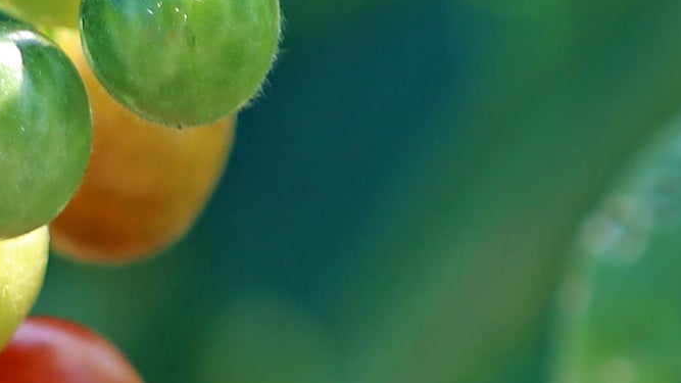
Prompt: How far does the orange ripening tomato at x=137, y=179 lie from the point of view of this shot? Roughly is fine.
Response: Approximately 29 cm.

